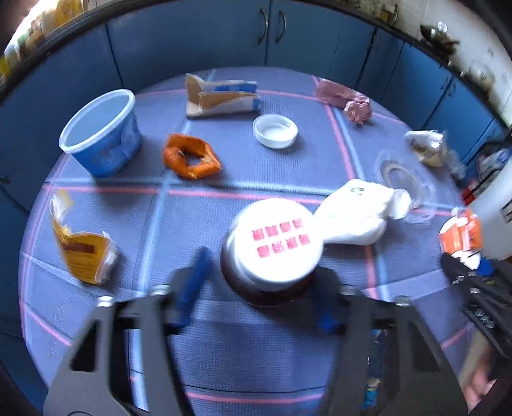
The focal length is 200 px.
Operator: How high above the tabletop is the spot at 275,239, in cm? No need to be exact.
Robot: 7 centimeters
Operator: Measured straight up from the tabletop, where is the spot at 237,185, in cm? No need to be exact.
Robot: 0 centimeters
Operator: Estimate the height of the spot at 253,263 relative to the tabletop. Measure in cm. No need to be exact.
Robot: 7 centimeters
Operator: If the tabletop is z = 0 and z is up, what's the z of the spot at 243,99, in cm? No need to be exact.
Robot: 2 centimeters
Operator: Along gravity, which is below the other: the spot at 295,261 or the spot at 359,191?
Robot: the spot at 359,191
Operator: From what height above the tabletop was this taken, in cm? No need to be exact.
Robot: 13 centimeters
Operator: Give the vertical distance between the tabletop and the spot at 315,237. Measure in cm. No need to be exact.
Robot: 7 centimeters
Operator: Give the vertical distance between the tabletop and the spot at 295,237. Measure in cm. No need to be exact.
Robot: 7 centimeters
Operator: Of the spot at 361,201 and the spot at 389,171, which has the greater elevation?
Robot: the spot at 361,201
